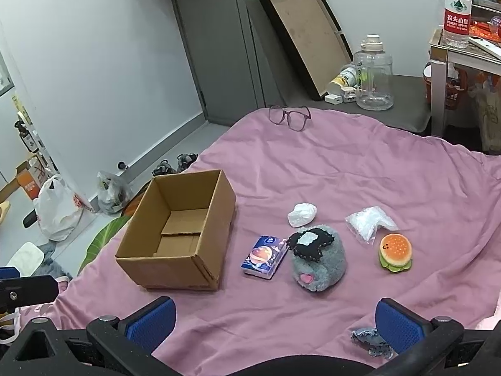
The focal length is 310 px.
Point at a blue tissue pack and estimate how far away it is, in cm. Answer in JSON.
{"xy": [268, 251], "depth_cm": 50.5}
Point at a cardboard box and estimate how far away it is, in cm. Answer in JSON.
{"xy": [176, 237], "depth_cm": 58.9}
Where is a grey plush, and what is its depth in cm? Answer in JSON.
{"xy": [329, 269], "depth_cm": 42.2}
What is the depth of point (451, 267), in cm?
40.8
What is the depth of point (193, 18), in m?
1.393
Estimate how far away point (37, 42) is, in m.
0.913
